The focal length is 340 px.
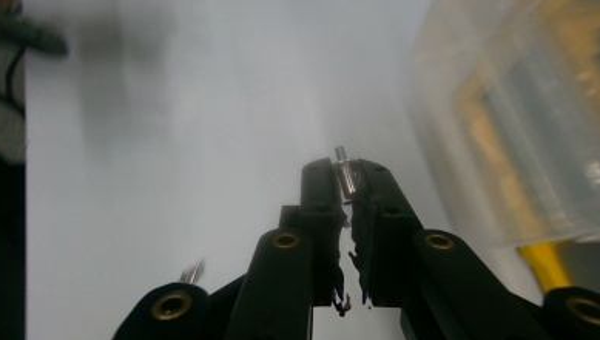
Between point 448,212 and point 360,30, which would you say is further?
point 360,30

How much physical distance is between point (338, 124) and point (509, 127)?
5.40 inches

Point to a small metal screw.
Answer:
(346, 173)

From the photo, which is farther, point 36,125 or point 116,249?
point 36,125

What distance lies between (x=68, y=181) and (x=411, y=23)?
359 millimetres

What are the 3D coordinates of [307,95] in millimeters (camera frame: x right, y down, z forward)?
(8, -71, 318)

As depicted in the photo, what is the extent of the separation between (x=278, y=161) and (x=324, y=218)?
21.9 cm

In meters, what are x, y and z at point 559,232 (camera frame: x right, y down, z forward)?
(0.178, 0.043, 0.222)

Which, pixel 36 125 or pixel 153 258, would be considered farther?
pixel 36 125

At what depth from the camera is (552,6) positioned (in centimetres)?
18.9

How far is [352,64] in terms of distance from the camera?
1.091ft

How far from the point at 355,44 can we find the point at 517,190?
7.99 inches

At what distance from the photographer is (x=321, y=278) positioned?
0.08 m

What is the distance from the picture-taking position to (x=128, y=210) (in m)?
0.27

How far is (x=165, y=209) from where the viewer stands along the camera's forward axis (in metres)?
0.28

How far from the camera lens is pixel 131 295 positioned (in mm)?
251

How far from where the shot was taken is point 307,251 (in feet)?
0.22

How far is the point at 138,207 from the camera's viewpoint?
0.902ft

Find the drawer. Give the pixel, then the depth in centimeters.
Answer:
[525,135], 23.3 centimeters
